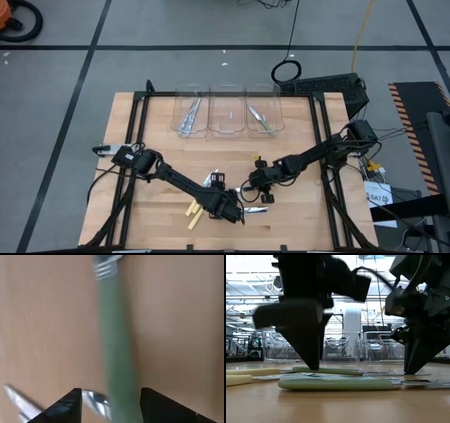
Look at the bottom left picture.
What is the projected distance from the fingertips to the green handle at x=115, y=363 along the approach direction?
~1.5cm
